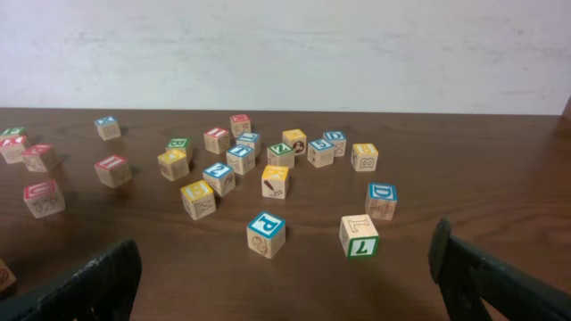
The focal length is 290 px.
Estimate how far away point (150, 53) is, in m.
0.572
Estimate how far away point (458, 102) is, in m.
0.611
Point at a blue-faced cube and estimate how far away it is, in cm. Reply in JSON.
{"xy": [266, 227], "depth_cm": 29.3}
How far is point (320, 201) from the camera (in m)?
0.376
